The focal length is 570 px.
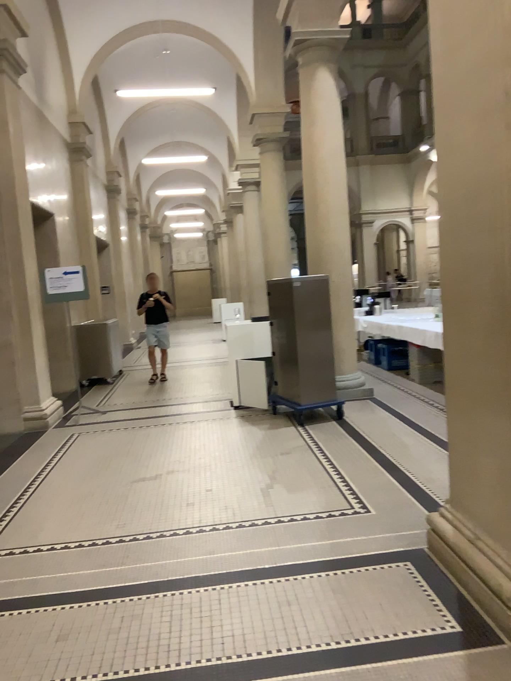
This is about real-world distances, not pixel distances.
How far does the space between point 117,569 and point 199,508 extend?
82 centimetres

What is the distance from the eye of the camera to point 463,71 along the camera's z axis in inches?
94.3

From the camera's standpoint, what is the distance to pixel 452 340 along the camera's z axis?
104 inches

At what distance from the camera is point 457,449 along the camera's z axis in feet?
8.81

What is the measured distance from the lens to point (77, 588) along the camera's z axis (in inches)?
111

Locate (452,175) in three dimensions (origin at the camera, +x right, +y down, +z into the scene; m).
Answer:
(0.87, -0.73, 2.53)

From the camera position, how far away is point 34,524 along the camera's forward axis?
368cm

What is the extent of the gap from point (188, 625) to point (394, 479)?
201cm

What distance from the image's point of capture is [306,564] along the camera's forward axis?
2.89m

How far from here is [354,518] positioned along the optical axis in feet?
11.1

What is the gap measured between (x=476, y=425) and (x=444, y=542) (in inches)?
25.7

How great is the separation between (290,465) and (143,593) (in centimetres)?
193

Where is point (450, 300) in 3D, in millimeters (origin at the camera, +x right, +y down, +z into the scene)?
(911, -179, 2676)

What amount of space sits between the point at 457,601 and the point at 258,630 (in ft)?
2.89

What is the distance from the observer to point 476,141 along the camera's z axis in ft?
7.52

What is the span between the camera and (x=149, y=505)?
3.83 meters

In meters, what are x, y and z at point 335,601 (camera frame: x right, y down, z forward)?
(0.35, 1.17, 2.54)
